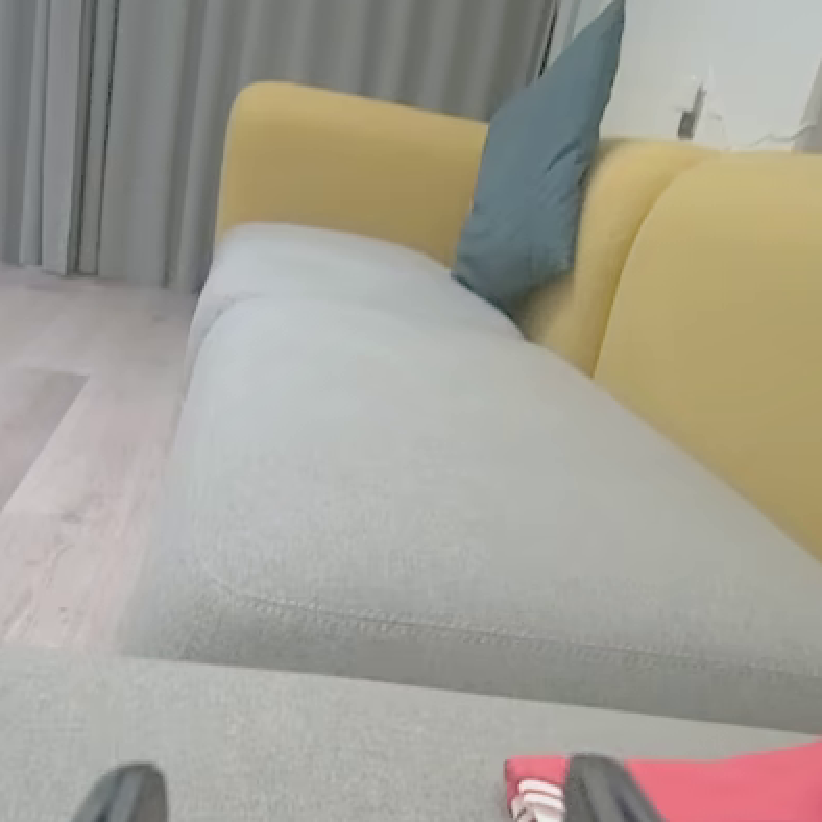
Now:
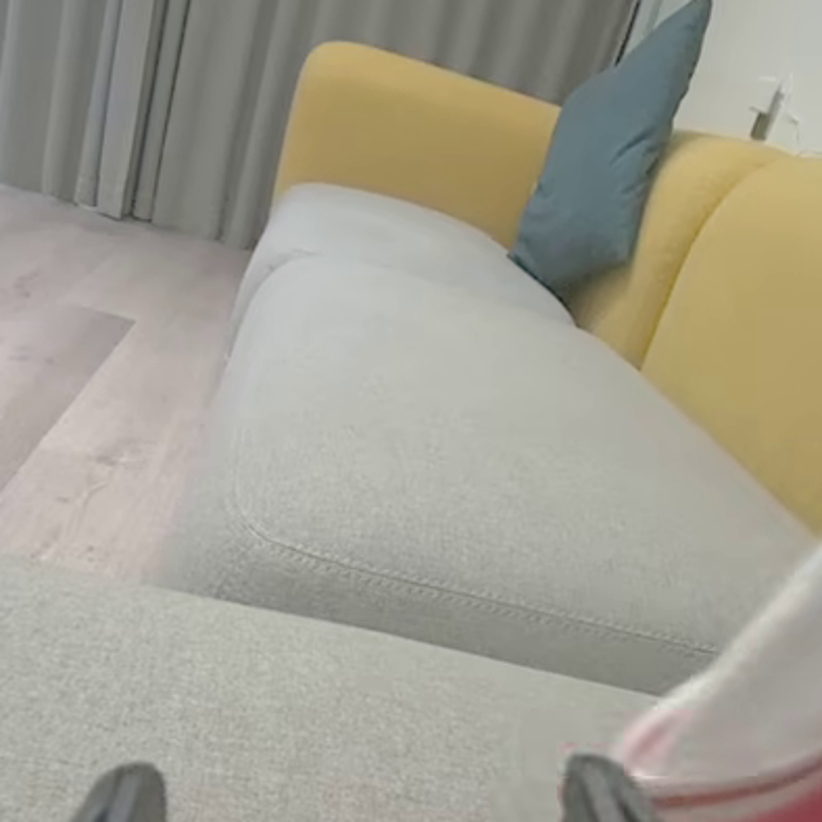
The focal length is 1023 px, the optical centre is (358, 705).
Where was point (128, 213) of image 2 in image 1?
[73, 269]
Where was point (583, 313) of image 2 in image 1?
[530, 327]
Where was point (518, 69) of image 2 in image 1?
[443, 91]
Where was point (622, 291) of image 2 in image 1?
[567, 301]
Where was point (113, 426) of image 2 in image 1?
[76, 484]
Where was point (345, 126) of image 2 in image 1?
[278, 163]
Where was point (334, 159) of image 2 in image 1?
[271, 197]
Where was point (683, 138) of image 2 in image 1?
[611, 144]
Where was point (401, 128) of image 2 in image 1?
[334, 160]
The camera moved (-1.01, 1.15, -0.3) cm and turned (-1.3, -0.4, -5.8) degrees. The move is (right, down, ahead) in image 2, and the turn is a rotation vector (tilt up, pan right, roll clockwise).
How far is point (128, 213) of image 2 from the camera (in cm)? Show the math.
Match in image 1: (73, 269)
Lens distortion: small
Without the rotation = (73, 269) rotated by (1.3, 0.4, 5.8) degrees = (125, 216)
Parallax in x = 125 - 128 = -3 px, too small to triangulate
Estimated depth ≈ 339.3 cm
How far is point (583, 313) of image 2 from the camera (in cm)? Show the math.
Match in image 1: (530, 327)
Lens distortion: small
Without the rotation = (530, 327) rotated by (1.3, 0.4, 5.8) degrees = (578, 320)
Parallax in y = 320 - 313 = 7 px, too small to triangulate
Estimated depth ≈ 185.4 cm
